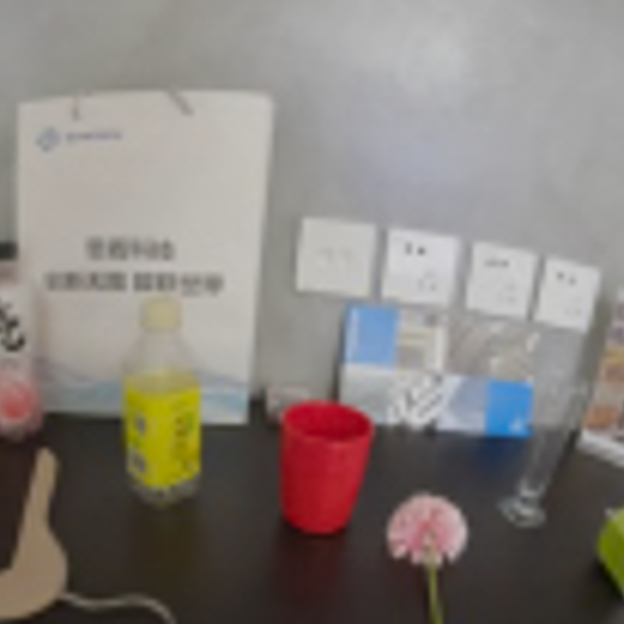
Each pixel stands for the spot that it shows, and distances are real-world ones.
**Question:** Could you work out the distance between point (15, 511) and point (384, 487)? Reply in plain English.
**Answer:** From point (15, 511) to point (384, 487) it is 34.1 centimeters.

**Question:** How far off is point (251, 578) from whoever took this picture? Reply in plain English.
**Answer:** Looking through the camera, point (251, 578) is about 34.3 centimeters away.

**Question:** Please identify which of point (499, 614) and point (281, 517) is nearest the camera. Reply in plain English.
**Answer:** Between point (499, 614) and point (281, 517), the one closer to the camera is point (499, 614).

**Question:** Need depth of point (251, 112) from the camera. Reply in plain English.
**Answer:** Point (251, 112) appears at a camera distance of 47.6 centimeters.

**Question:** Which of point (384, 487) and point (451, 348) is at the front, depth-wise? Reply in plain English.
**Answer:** Between point (384, 487) and point (451, 348), the lens is nearest to point (384, 487).

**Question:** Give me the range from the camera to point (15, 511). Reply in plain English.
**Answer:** Seen from the camera, point (15, 511) lies at a depth of 37.4 centimeters.

